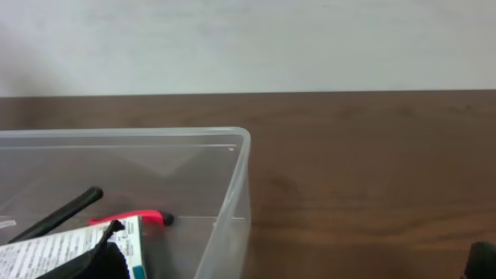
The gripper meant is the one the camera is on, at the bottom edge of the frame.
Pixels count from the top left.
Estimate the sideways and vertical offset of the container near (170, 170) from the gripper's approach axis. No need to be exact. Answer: You'd move 12 cm left and 9 cm down.
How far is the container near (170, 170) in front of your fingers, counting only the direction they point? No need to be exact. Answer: Approx. 22 cm.
